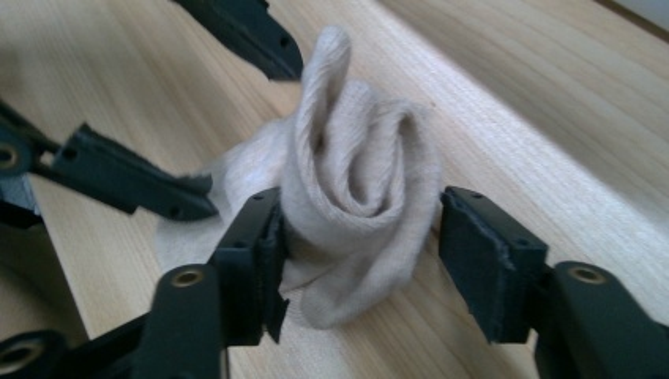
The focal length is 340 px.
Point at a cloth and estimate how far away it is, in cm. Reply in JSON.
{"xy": [347, 155], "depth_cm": 6.8}
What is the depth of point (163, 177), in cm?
10.2
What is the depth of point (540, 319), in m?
0.062
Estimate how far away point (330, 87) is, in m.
0.069
